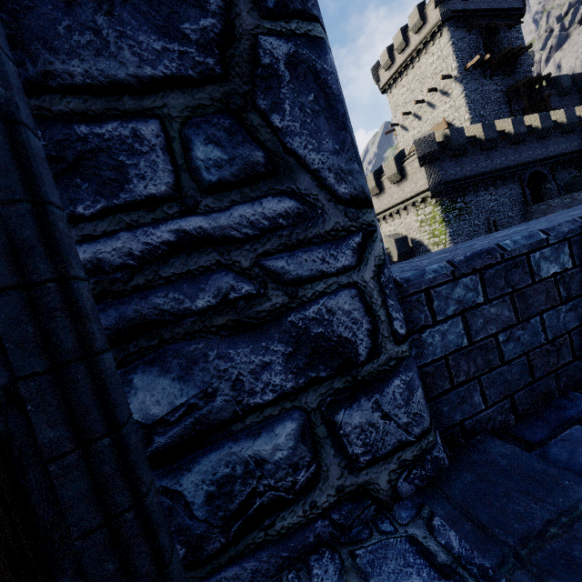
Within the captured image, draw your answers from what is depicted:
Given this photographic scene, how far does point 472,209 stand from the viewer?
21.8 metres

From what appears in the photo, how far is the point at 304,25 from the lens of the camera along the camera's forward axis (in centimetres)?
127

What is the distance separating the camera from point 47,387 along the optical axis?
2.02 feet

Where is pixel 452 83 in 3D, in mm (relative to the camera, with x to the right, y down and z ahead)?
(15852, -20407, 28578)

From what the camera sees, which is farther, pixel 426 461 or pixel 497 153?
pixel 497 153

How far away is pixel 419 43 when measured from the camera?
98.7ft

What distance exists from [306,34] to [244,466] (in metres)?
1.84

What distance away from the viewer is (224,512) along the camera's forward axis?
3.67ft

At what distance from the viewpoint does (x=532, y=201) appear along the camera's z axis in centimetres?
2572

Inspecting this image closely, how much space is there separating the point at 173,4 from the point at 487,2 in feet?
141

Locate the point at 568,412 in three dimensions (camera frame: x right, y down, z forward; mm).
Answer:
(1574, 688, 1648)

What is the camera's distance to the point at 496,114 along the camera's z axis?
28.8 m

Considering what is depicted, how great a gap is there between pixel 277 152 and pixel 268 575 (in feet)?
5.66

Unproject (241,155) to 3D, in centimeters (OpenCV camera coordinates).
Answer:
(-20, -54, 117)

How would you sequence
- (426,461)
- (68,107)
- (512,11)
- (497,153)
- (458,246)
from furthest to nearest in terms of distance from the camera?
(512,11), (497,153), (458,246), (426,461), (68,107)

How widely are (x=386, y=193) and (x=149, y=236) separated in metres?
27.2

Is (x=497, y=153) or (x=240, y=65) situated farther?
(x=497, y=153)

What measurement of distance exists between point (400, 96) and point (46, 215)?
142 ft

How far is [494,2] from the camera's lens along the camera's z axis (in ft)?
93.5

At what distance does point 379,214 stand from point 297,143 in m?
28.1

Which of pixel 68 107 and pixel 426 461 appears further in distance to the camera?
pixel 426 461

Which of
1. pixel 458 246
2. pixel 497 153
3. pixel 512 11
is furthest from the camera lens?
pixel 512 11

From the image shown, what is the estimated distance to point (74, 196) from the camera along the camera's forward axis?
1007 mm
